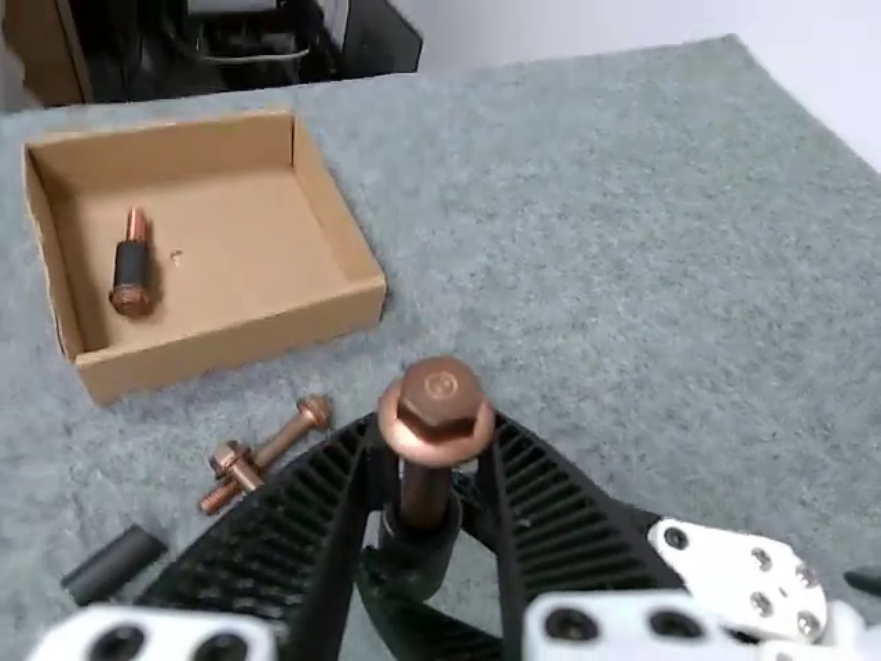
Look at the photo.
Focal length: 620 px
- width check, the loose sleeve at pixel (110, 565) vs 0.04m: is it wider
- no
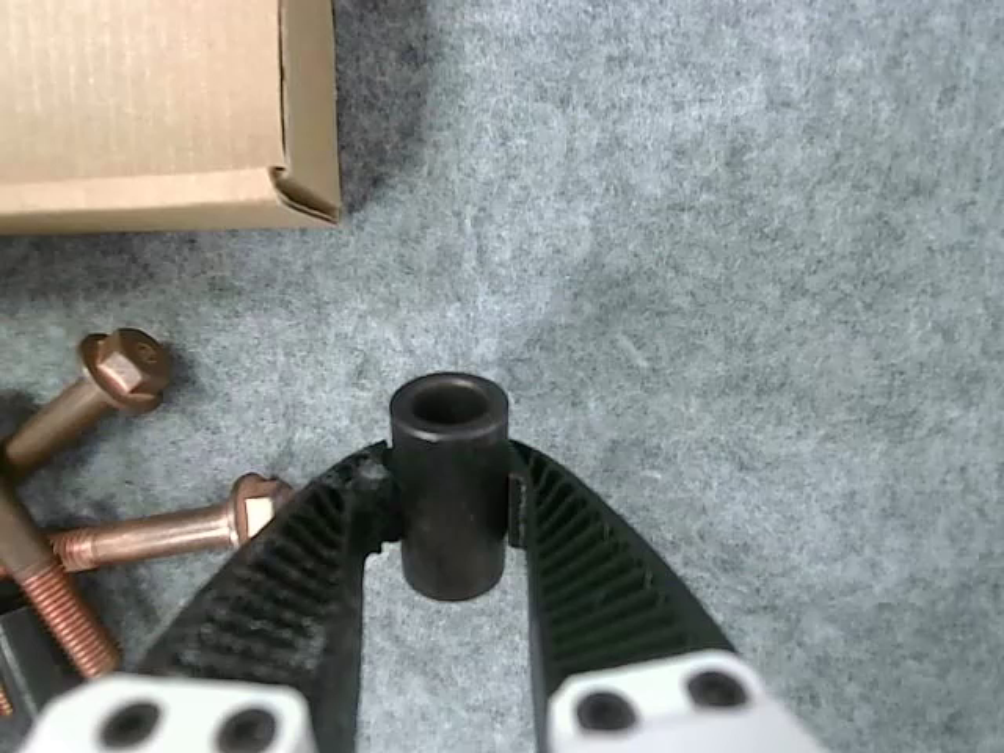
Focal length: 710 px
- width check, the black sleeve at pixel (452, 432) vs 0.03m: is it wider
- no
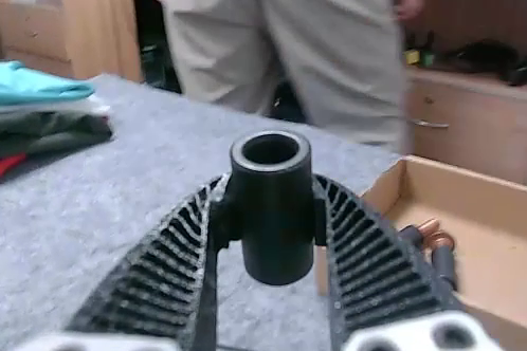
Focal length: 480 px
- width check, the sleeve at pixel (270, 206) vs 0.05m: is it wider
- no
